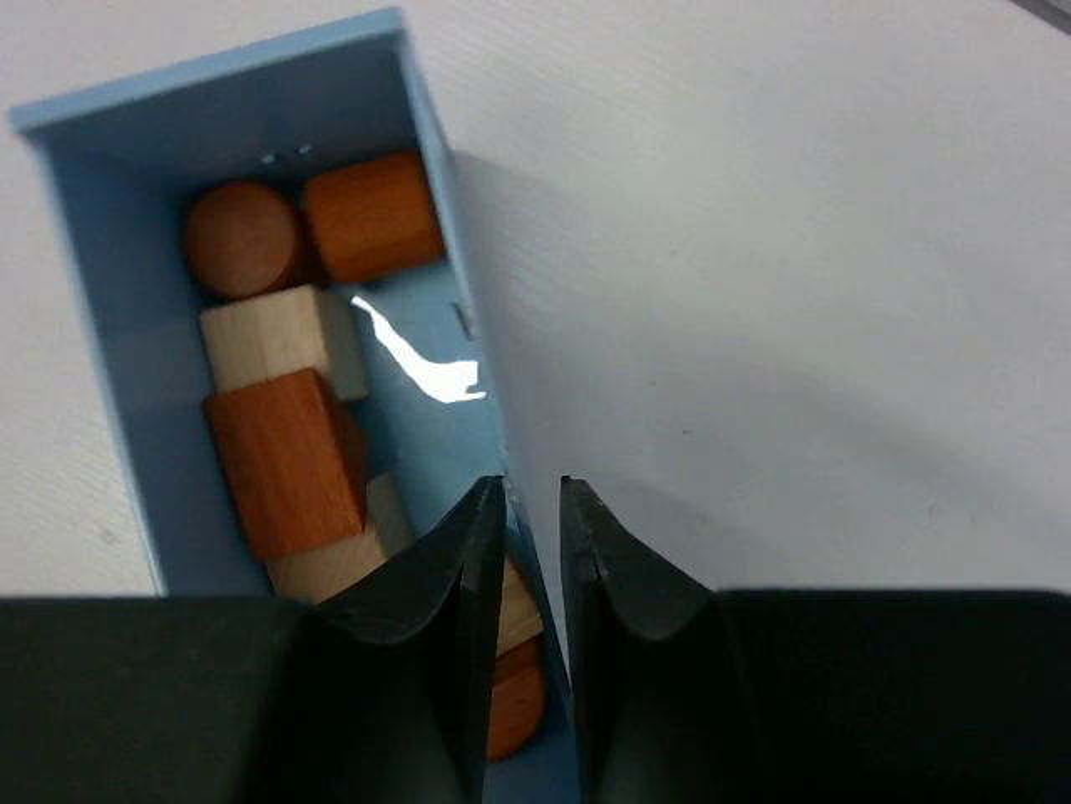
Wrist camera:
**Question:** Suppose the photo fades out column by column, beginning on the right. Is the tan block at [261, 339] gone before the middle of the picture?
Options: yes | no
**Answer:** no

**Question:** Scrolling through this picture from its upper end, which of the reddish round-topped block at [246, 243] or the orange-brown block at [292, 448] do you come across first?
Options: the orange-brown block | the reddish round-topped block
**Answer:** the reddish round-topped block

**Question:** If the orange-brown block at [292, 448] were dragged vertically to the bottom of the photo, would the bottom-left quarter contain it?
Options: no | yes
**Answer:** yes

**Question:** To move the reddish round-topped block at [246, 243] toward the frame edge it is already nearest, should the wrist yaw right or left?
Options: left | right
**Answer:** right

